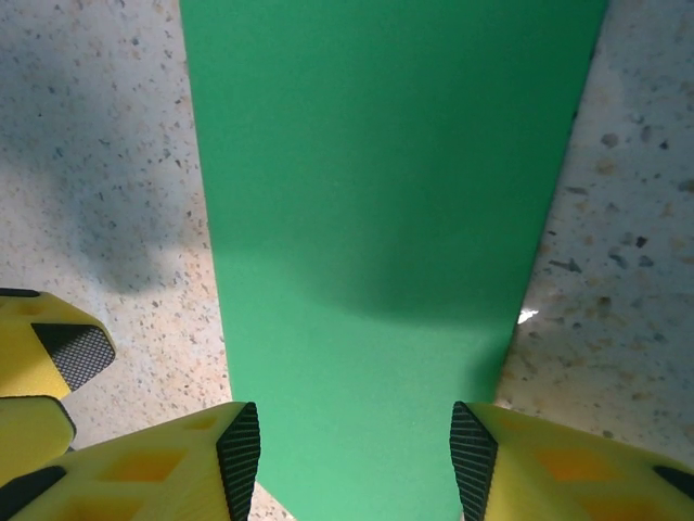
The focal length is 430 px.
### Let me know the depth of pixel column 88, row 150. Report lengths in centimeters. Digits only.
16.1

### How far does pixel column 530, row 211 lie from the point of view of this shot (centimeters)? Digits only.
7.8

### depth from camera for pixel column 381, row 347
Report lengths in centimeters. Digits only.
11.3

